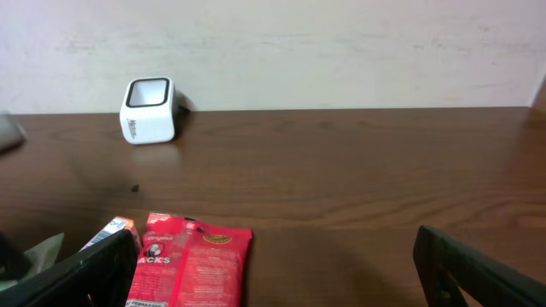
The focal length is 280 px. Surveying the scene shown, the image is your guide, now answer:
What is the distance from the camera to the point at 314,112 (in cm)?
59.6

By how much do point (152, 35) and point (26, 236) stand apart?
39.9 centimetres

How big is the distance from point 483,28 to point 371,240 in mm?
498

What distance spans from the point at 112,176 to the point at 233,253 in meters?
0.265

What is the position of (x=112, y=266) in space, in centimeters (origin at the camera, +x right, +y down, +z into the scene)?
(-4.6, 3.4, 8.0)

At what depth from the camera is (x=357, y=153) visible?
17.85 inches

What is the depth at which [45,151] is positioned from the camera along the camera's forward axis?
48.3cm

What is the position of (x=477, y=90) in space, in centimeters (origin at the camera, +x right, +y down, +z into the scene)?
(44.1, -13.1, 58.4)

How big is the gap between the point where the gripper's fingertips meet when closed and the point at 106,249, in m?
0.050

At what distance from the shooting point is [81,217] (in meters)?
0.341

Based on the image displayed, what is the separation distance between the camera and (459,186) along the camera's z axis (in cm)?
37.4

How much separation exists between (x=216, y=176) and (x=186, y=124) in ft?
0.651

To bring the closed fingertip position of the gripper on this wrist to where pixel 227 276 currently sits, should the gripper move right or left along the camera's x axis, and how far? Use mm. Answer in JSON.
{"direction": "left", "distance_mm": 36}

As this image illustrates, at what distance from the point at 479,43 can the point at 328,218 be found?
0.496 m

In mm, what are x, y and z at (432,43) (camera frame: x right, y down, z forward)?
(319, -213, 538)

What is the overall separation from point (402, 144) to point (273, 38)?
0.310m

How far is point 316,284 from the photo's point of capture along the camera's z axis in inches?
10.13

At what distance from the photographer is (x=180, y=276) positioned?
0.746ft

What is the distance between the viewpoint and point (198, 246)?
257 mm

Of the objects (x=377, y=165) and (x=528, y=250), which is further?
(x=377, y=165)

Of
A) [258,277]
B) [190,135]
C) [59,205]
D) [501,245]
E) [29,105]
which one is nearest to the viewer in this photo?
[258,277]

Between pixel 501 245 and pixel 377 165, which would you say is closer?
pixel 501 245

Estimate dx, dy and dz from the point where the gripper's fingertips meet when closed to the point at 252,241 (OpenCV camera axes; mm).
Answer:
(-20, 63, 208)

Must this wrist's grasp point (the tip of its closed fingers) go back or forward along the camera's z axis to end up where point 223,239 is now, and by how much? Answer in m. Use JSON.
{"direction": "forward", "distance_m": 0.180}

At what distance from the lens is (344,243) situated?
11.71 inches

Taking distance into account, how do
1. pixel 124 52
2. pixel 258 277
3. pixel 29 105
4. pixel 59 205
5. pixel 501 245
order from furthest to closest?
pixel 29 105 > pixel 124 52 > pixel 59 205 > pixel 501 245 > pixel 258 277

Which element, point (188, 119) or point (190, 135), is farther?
point (188, 119)
